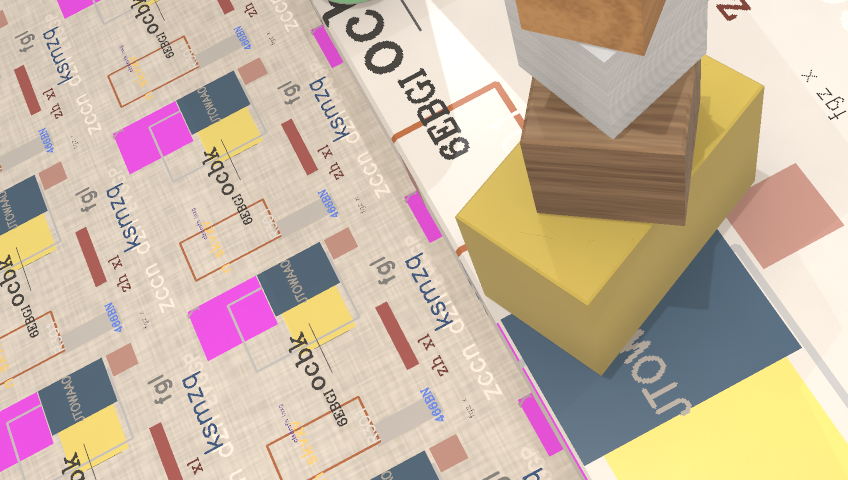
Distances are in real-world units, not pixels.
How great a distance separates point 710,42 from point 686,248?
11.1cm

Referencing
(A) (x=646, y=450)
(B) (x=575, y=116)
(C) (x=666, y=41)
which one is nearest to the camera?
(C) (x=666, y=41)

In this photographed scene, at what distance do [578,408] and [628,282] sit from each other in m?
0.064

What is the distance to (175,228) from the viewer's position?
1.282 meters

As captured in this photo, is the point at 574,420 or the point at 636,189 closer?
the point at 636,189

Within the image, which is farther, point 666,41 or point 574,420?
point 574,420

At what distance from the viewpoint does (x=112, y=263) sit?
127.8 cm

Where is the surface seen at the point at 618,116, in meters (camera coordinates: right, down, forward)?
(0.059, -0.037, 0.359)

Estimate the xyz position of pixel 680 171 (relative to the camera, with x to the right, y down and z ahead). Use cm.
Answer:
(8.0, -2.1, 37.1)

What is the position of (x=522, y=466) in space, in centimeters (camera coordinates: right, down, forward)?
(9.1, 20.9, 109.3)

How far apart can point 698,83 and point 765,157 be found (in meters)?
0.104

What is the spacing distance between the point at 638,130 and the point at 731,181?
107mm

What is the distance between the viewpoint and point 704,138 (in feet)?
1.375

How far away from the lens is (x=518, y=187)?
1.395ft

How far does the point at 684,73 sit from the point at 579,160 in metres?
0.042

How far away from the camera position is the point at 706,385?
0.455 m

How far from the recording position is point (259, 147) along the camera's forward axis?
130.7 centimetres

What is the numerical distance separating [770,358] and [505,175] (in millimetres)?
127

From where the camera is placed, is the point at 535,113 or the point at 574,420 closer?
the point at 535,113

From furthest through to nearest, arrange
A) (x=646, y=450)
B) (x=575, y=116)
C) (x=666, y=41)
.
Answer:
(x=646, y=450), (x=575, y=116), (x=666, y=41)

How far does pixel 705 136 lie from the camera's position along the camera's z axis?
41.9 centimetres

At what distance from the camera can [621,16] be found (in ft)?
1.034

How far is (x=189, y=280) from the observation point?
1.250 m
